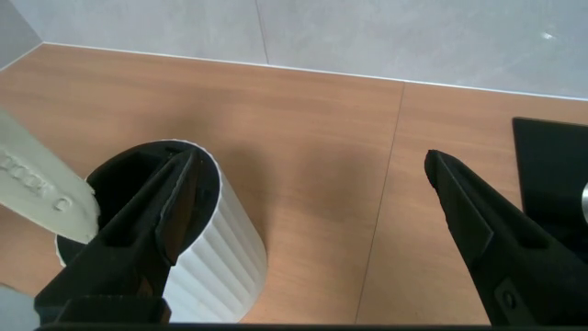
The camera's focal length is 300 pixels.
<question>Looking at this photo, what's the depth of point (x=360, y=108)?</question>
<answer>Depth: 643 mm.</answer>
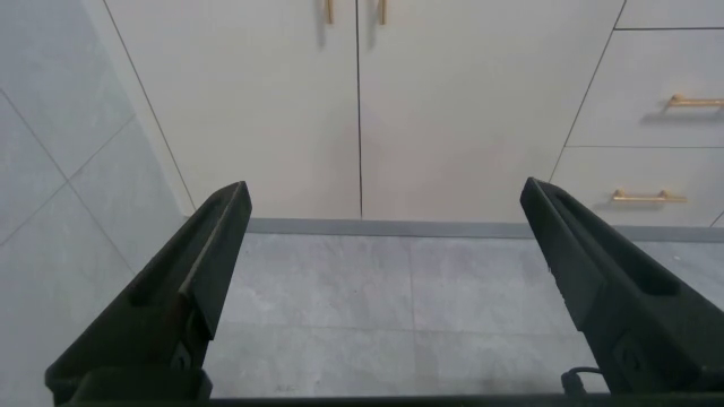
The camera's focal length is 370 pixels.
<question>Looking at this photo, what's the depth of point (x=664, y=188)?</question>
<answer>Depth: 861 mm.</answer>
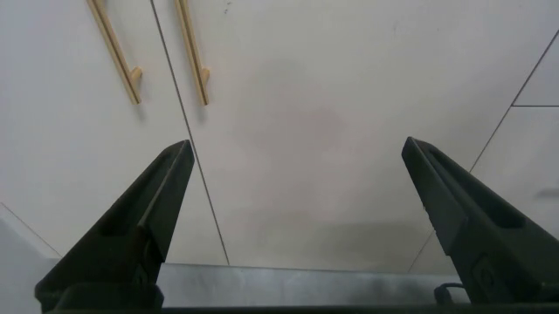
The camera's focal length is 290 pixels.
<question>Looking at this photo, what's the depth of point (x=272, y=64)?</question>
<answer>Depth: 312 mm.</answer>
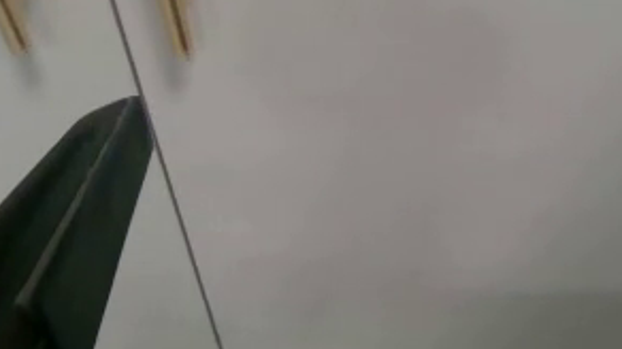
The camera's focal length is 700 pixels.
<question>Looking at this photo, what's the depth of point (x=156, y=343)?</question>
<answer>Depth: 611 mm.</answer>
